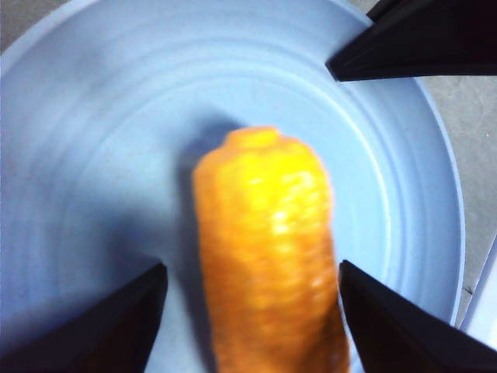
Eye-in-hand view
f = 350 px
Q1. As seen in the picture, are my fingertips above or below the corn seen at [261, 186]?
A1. Below

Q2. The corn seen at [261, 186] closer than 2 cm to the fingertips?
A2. No

